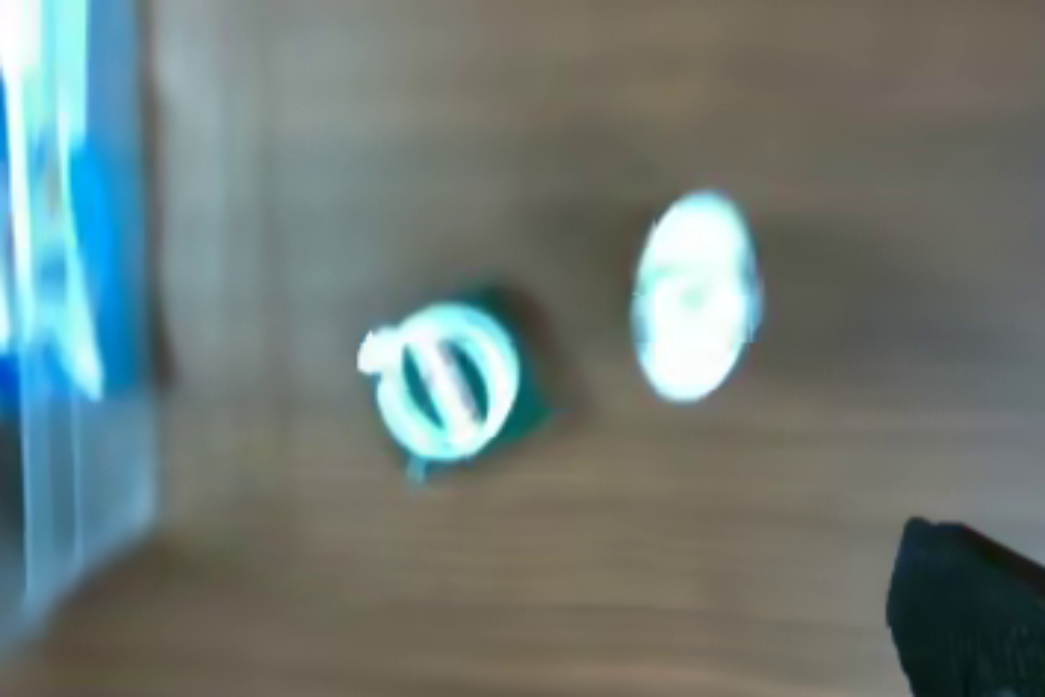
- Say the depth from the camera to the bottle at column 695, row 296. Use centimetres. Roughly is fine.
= 27
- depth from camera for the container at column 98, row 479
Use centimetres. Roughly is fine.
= 45
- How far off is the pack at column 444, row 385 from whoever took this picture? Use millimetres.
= 382
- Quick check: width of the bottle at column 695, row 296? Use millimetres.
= 40
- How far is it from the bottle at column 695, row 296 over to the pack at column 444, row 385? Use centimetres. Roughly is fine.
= 14
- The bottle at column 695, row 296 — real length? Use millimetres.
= 60
